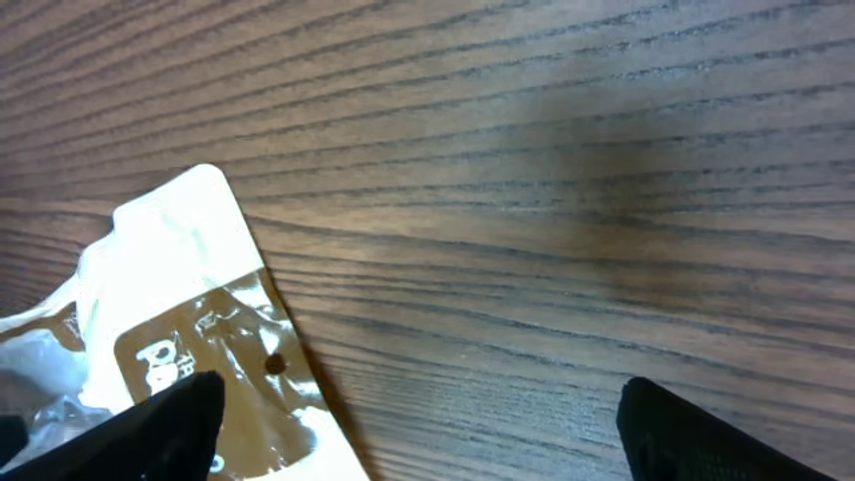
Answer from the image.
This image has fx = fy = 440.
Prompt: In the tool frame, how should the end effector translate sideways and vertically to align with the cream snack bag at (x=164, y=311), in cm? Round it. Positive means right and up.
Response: (-10, -3)

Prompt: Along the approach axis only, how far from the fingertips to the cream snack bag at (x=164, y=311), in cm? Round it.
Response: 7

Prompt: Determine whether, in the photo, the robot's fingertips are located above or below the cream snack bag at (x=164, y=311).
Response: below

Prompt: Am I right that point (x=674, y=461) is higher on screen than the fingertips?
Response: no

